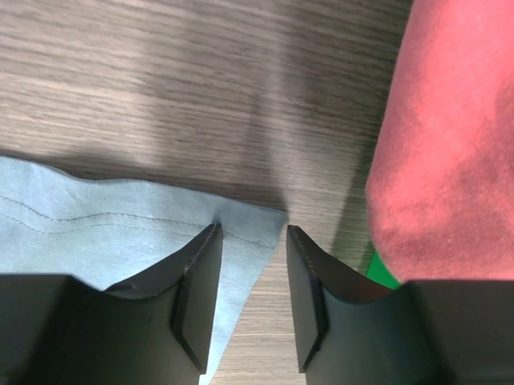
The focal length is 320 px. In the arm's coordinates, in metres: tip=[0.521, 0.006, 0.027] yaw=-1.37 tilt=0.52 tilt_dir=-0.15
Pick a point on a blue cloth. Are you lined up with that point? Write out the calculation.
Blue cloth: at (99, 232)
Spot straight below the gripper: (250, 224)
Offset right in the image ≈ -0.069 m
Offset up in the image ≈ 0.002 m
Image right, in the arm's axes = (cos(yaw), sin(yaw)) = (cos(-1.37), sin(-1.37)) = (0.199, -0.980)
Image up, in the arm's axes = (-sin(yaw), cos(yaw)) = (0.980, 0.199)
Move = offset right · image right + offset up · image up = -0.069 · (0.199, -0.980) + 0.002 · (0.980, 0.199) = (-0.012, 0.068) m
Target = tip + move = (0.521, 0.006) + (-0.012, 0.068) = (0.509, 0.074) m
Distance to move = √((-0.012)² + 0.068²) = 0.069 m
Lined up (within 0.02 m)? 0.069 ≥ 0.02, so no
